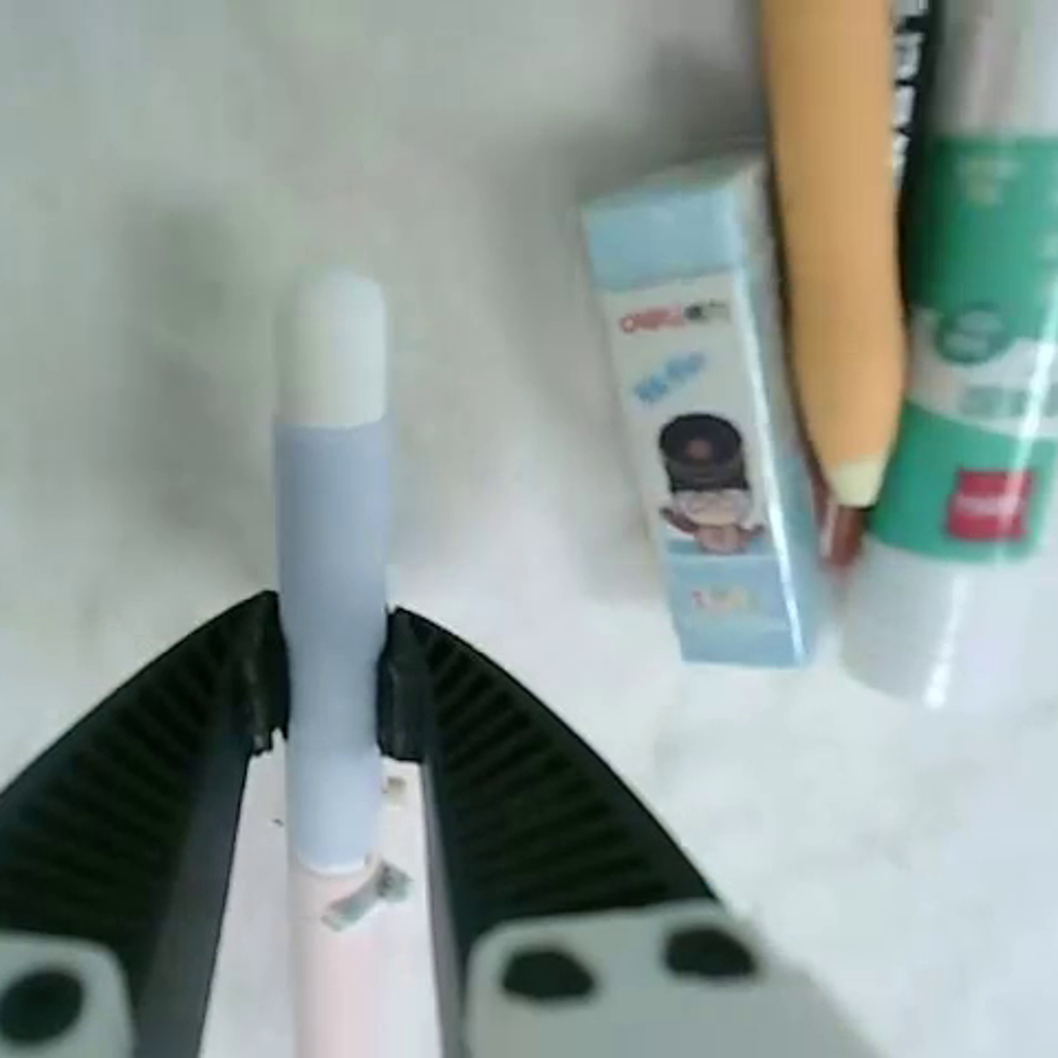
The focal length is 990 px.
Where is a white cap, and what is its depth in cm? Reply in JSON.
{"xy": [331, 329], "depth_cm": 12.2}
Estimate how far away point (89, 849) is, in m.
0.096
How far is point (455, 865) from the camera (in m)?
0.095
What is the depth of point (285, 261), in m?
0.157
